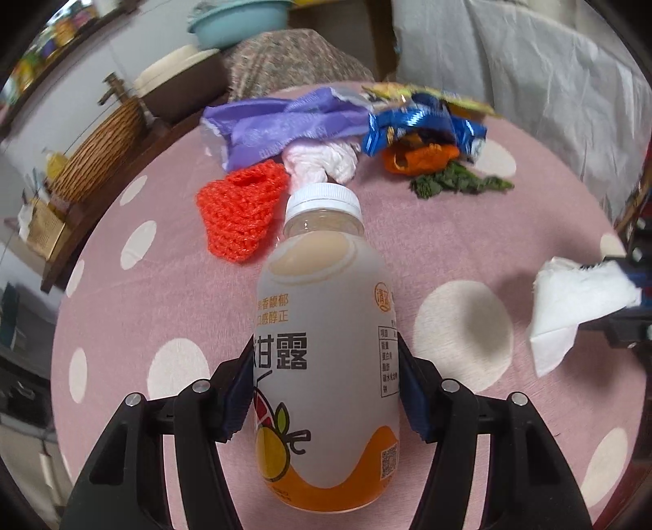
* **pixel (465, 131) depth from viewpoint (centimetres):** 17.5
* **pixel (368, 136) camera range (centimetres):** 15.8
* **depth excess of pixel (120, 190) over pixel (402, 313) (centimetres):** 29.2
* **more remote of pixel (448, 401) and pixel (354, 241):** pixel (354, 241)
